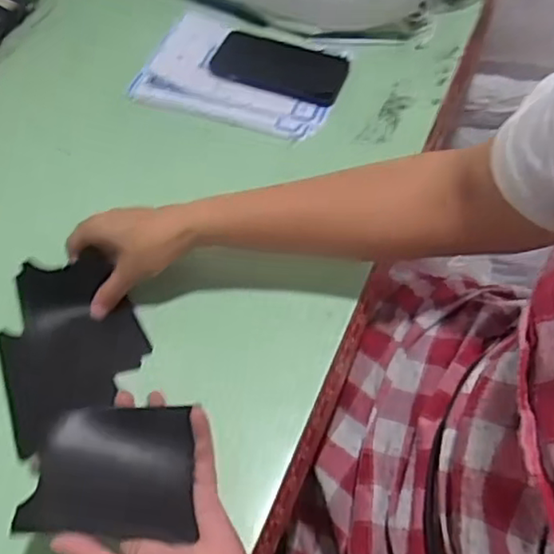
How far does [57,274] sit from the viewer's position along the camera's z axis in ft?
1.78

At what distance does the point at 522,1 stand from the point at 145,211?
1.809 ft

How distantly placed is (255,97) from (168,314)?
267 millimetres

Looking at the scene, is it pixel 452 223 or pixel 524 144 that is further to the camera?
pixel 452 223

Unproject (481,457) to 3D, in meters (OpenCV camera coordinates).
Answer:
(0.117, 0.103, 0.392)

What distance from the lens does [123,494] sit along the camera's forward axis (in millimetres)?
423

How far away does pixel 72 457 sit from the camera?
0.42 metres

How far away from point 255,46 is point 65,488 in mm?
511

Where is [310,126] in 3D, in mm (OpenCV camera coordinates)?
(33, -157, 656)

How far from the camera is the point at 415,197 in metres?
0.47

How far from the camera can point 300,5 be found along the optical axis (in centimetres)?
69.6

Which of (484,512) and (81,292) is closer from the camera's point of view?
(484,512)

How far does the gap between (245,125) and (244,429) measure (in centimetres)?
31.8

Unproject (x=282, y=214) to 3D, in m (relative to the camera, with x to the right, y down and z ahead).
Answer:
(0.003, -0.049, 0.494)

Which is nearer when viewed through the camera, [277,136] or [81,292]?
[81,292]

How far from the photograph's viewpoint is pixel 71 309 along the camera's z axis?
21.22 inches

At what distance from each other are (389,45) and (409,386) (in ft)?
1.28

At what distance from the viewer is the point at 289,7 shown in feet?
2.30

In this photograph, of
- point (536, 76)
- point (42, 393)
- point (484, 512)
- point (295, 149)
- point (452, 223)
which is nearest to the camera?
point (484, 512)

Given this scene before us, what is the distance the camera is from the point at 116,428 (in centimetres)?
44.3

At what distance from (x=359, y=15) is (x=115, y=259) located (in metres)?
0.40

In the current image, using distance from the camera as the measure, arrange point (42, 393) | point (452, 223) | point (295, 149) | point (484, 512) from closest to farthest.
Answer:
point (484, 512) < point (452, 223) < point (42, 393) < point (295, 149)

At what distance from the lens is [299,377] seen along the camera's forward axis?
0.53 m
